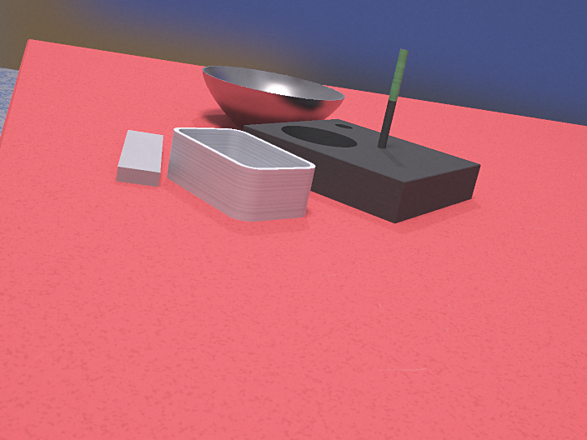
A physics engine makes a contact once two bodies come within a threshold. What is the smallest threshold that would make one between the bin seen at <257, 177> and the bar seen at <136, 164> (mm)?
4
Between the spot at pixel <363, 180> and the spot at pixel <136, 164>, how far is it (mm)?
121
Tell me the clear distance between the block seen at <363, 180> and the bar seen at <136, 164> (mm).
46
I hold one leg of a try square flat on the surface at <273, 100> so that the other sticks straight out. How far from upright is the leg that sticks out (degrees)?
67
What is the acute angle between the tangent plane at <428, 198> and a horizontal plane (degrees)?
90
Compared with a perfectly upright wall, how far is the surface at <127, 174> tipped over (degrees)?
0
